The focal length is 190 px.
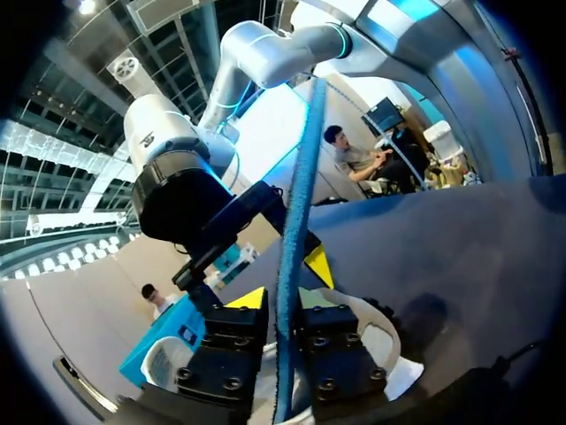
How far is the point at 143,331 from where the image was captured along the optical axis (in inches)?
53.80

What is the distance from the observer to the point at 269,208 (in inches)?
6.43

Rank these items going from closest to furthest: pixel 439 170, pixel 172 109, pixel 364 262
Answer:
1. pixel 172 109
2. pixel 364 262
3. pixel 439 170

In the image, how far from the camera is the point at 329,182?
2.129m

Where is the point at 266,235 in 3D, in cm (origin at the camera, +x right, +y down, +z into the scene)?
(-19.4, 24.7, 240.3)

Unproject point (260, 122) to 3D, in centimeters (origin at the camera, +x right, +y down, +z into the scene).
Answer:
(-21.4, -95.1, 171.6)

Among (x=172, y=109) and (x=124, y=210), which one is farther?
(x=124, y=210)

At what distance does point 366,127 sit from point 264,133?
149.3 centimetres

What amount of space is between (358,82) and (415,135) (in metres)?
1.254

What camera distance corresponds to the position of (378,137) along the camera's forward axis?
218.1 centimetres

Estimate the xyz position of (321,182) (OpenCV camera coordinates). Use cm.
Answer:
(46.8, -39.9, 214.5)

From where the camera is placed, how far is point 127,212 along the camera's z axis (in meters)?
5.111

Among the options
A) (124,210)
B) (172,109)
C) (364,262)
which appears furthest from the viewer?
(124,210)

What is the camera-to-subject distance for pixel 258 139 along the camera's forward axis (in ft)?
5.956

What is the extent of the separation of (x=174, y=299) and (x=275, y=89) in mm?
2591

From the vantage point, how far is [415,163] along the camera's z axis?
1.667 m

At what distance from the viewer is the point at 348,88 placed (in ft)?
7.640

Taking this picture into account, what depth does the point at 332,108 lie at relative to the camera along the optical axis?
214.0 centimetres

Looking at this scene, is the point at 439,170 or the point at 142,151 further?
the point at 439,170

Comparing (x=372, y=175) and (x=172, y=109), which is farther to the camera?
(x=372, y=175)

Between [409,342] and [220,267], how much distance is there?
1.989 metres

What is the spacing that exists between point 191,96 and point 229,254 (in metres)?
4.969

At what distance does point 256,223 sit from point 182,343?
7.520 feet
